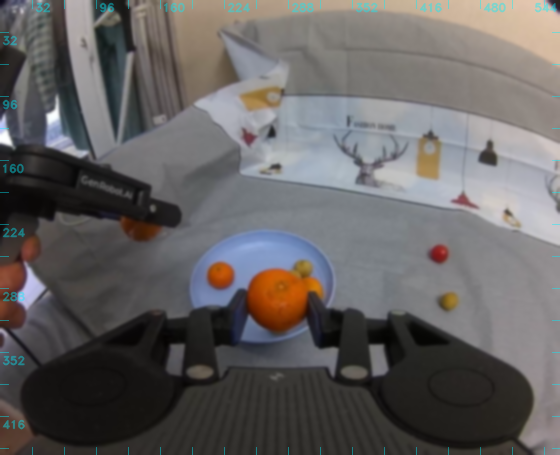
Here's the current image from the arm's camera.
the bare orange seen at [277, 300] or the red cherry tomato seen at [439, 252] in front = the bare orange
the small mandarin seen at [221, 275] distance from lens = 13.8 inches
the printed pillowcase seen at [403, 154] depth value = 23.0 inches
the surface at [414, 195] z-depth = 20.7 inches
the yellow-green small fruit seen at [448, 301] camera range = 11.9 inches
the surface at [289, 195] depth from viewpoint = 21.7 inches
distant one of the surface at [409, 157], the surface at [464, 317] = the surface at [409, 157]
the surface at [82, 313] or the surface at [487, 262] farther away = the surface at [487, 262]
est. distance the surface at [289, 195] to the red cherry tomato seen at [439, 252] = 12.6 inches
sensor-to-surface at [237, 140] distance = 22.6 inches
